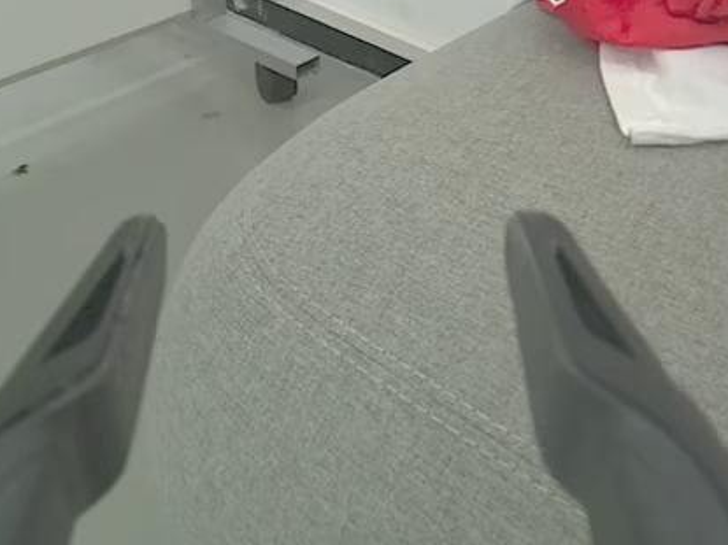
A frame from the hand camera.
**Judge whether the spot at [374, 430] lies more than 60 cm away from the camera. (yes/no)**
no

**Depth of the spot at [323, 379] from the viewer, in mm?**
295 mm

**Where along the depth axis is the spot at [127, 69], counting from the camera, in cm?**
109.9 cm

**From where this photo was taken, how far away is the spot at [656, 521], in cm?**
7.2 cm

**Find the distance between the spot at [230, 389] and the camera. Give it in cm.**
31.7 cm

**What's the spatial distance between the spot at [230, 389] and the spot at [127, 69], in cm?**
88.1 cm

